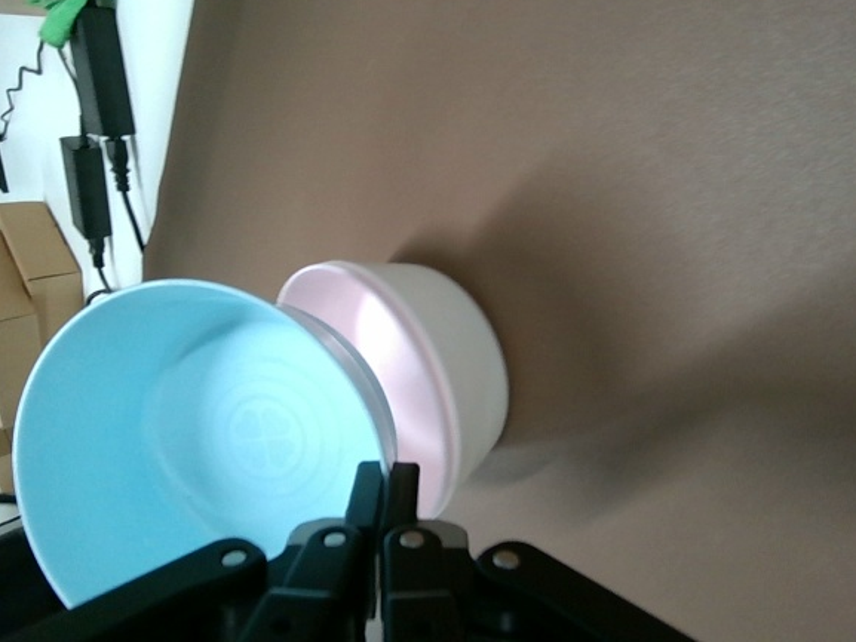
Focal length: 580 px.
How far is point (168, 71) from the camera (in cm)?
45.0
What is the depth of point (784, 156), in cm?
15.6
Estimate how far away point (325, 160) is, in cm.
31.2
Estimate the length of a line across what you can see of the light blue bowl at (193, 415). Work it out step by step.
Actual size: about 10.7 cm
Opposite edges: (16, 468), (372, 377)
Apparent size = sqrt((372 - 16)^2 + (468 - 377)^2) = 367 px
